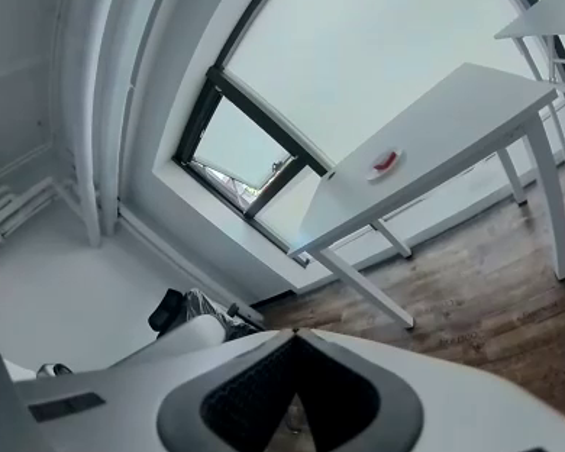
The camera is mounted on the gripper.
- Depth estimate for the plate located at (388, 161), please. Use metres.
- 0.57m
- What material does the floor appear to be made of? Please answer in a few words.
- Brown wood or wood-effect planks
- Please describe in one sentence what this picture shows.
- The picture shows a tilted view of a room with white walls, white tables on a brown floor, a plate holding a red item, and a dark-framed window with pale blinds, with part of a gripper in the foreground.
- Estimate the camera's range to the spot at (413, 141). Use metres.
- 0.54m
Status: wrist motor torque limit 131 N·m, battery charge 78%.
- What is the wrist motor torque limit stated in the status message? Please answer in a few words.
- 131 N·m
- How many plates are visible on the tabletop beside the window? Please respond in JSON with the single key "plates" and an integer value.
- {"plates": 1}
